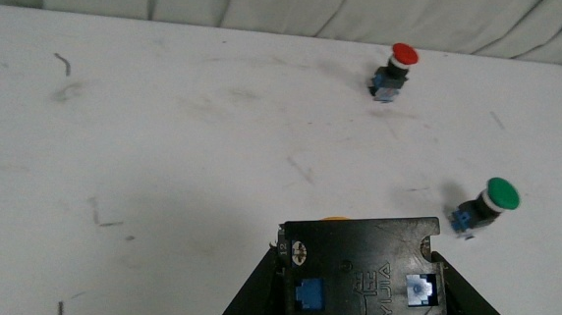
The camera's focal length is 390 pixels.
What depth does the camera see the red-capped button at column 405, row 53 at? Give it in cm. The range from the camera to the red-capped button at column 405, row 53 is 50.3cm.
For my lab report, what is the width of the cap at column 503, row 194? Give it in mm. Measured across, the cap at column 503, row 194 comes to 38mm.
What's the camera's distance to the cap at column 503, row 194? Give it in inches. The cap at column 503, row 194 appears at a camera distance of 15.8in.
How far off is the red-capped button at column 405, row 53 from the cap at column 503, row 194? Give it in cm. From the cap at column 503, row 194 to the red-capped button at column 405, row 53 it is 21.6cm.
